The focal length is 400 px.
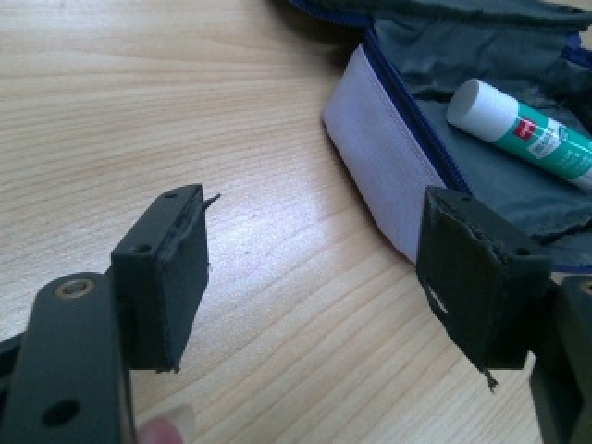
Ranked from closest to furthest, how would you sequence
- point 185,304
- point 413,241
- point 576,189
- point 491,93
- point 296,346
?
point 185,304
point 296,346
point 413,241
point 491,93
point 576,189

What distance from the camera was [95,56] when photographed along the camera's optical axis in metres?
0.161

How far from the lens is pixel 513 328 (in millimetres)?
78

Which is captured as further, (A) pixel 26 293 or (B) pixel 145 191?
(B) pixel 145 191

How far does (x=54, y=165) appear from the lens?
0.134 meters

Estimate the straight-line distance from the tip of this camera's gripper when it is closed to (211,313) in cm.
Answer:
5.2

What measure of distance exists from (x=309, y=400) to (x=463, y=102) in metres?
0.169

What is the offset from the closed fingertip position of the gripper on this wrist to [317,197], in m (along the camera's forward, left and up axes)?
(0.064, -0.006, 0.006)

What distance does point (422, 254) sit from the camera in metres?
0.104

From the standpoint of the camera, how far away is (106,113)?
0.496 ft

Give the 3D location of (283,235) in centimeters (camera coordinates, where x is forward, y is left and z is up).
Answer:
(15.6, 0.5, -0.5)

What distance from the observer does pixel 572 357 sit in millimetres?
64

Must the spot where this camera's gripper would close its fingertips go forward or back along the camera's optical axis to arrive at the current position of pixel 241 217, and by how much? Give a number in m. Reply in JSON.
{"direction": "forward", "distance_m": 0.045}

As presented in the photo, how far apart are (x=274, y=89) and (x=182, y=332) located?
0.453ft

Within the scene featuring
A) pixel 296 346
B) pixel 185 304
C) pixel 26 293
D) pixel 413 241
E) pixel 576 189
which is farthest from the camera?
pixel 576 189

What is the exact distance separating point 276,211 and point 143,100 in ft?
0.230

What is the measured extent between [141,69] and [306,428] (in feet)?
0.499

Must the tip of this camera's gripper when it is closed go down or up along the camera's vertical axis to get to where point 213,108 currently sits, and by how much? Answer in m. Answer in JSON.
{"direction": "up", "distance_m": 0.045}

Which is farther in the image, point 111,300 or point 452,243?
point 452,243

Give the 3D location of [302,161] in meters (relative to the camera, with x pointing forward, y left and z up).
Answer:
(0.177, -0.003, 0.026)

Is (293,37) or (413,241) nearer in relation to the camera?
(413,241)

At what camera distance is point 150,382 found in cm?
11.6

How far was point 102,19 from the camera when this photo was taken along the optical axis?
0.172 m

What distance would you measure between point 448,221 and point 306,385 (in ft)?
0.247

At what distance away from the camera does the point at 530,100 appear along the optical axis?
0.880ft

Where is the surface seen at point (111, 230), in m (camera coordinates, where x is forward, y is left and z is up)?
(0.132, 0.061, -0.003)

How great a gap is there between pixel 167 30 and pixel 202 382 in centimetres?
15.4
